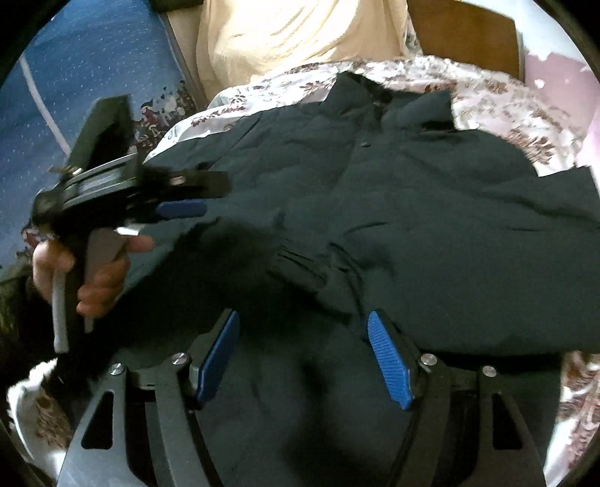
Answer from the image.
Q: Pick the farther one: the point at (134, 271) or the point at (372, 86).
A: point at (372, 86)
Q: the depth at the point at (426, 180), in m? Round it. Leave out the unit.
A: 0.23
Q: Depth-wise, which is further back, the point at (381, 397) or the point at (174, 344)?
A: point at (174, 344)
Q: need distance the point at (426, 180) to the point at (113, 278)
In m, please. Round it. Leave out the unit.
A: 0.33
